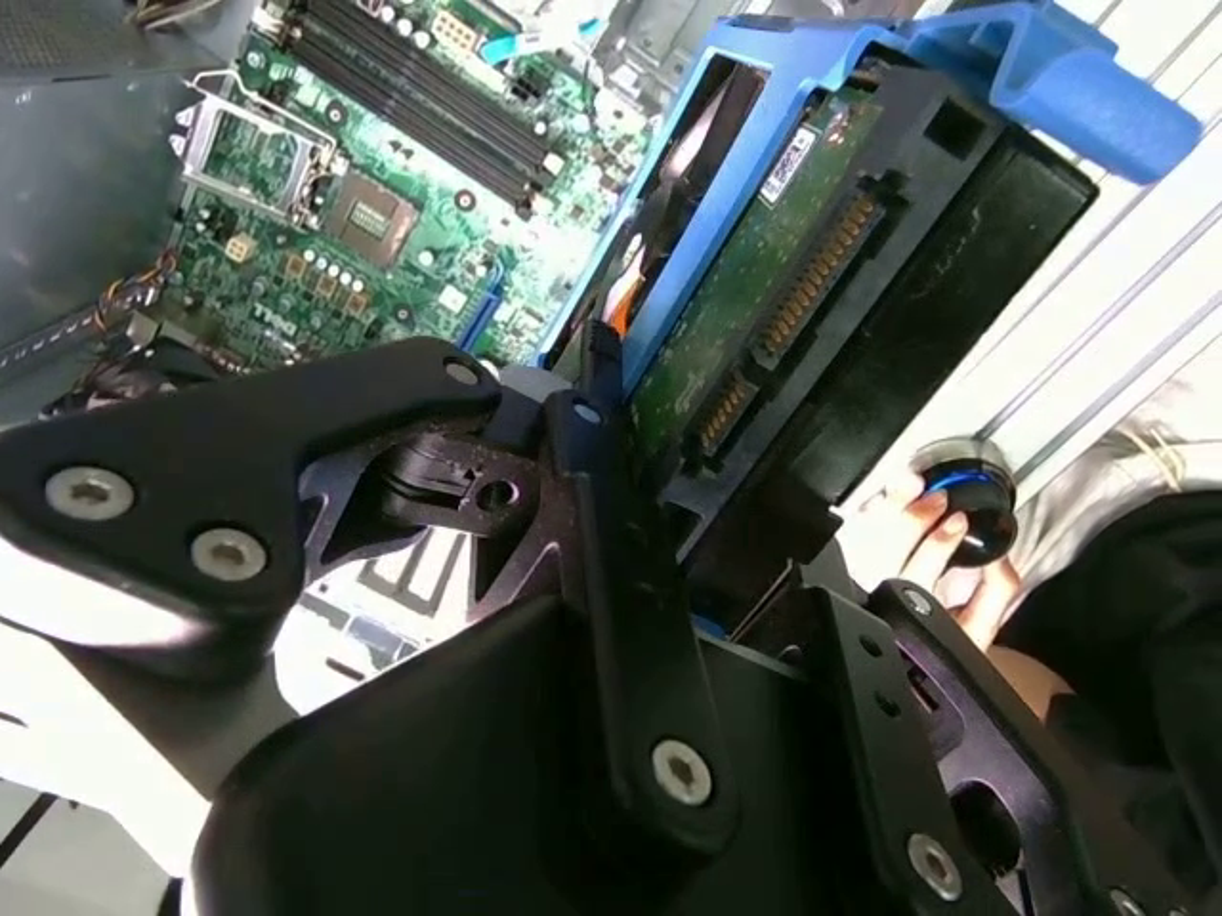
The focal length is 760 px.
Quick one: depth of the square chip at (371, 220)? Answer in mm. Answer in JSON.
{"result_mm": 399}
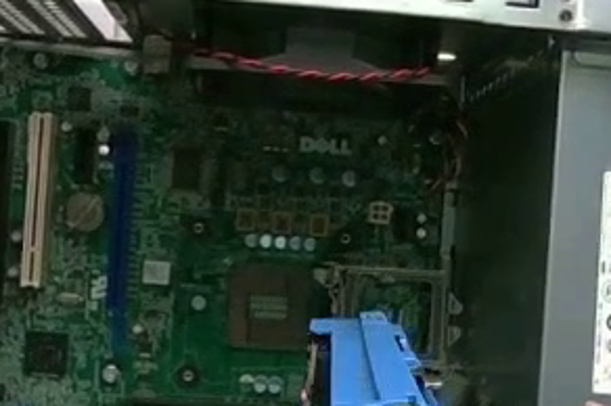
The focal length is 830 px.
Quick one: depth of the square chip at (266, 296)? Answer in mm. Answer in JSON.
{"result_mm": 420}
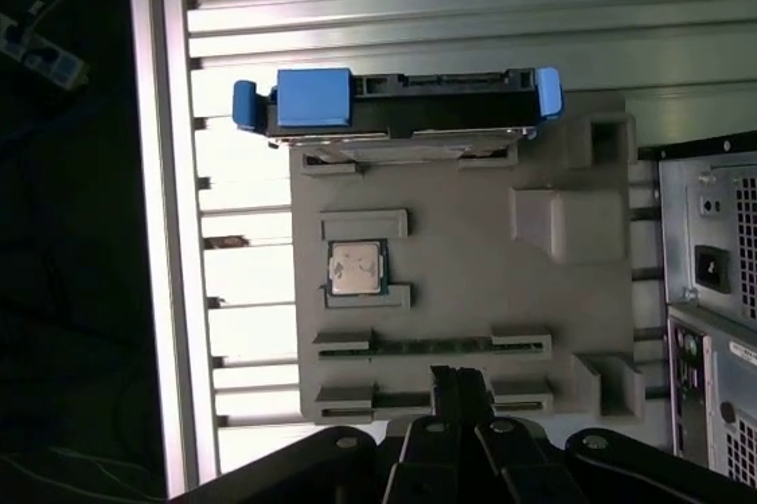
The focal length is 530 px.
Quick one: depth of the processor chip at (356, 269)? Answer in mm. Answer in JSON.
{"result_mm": 333}
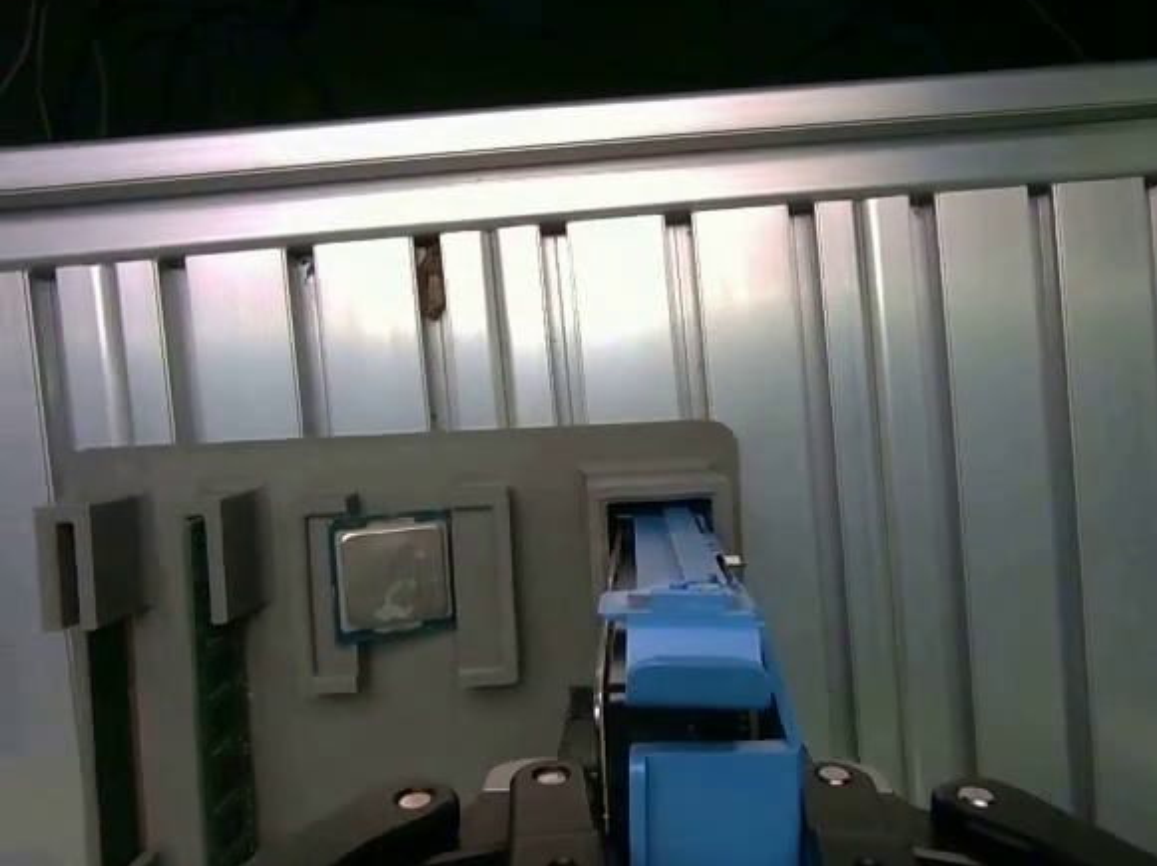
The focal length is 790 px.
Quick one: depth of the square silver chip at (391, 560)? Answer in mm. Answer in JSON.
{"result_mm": 232}
